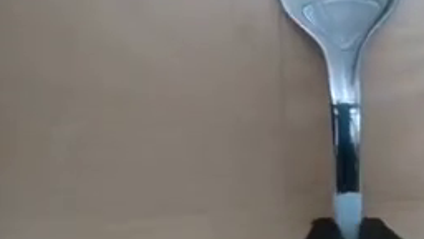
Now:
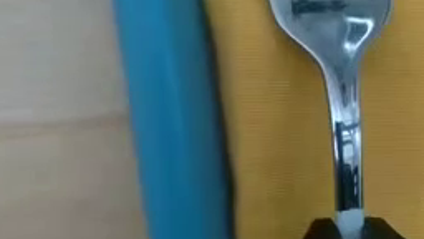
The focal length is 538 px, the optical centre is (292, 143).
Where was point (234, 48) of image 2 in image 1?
out of view
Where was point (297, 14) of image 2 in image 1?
moved
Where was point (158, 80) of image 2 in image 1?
out of view
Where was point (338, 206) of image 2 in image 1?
on the gripper
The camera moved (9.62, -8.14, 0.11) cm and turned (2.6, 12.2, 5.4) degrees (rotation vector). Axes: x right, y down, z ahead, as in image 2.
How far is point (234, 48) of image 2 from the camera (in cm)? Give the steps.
Same point in image 1: out of view, so can't triangulate
Depth by eye ≈ 11.7 cm
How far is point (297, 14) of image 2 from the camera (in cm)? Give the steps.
Same point in image 1: it moved, so can't triangulate
Depth by eye ≈ 11.1 cm
